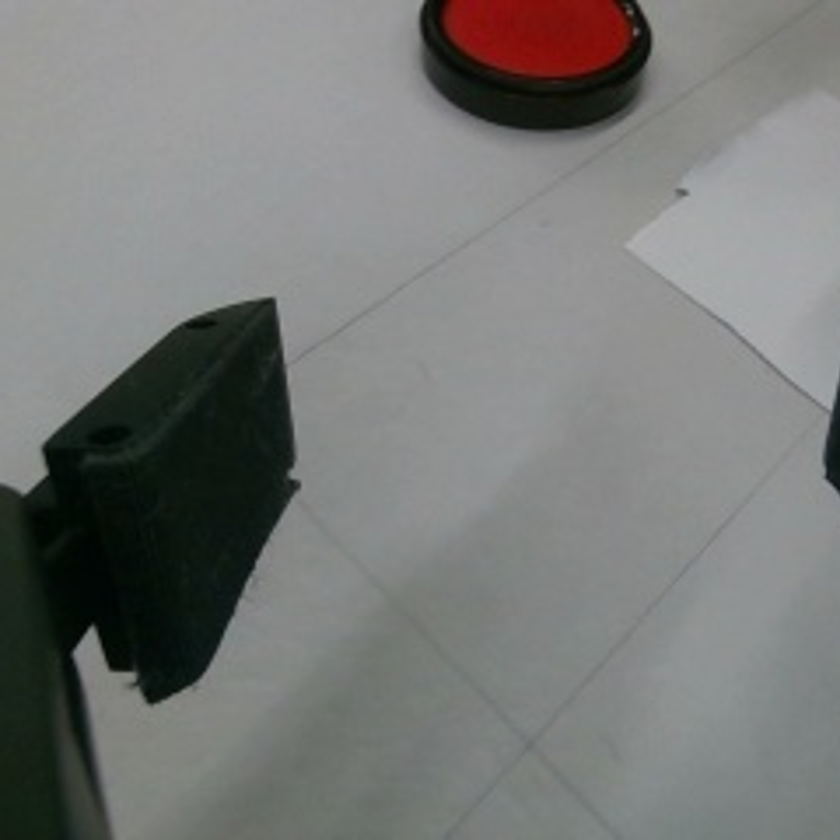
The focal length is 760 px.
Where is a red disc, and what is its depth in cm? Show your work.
Position in the image: (544, 40)
Edge pixels: (453, 40), (631, 40)
Span in the image = 631 - 453 = 178 px
True span ≈ 5.2 cm
Depth = focal length · true span / span in the image = 760 · 5.2 / 178 = 22.2 cm
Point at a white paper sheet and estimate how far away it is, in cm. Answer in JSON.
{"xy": [827, 218], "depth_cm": 20.7}
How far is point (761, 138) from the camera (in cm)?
22.2
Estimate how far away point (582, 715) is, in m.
0.134
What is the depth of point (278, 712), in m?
0.130
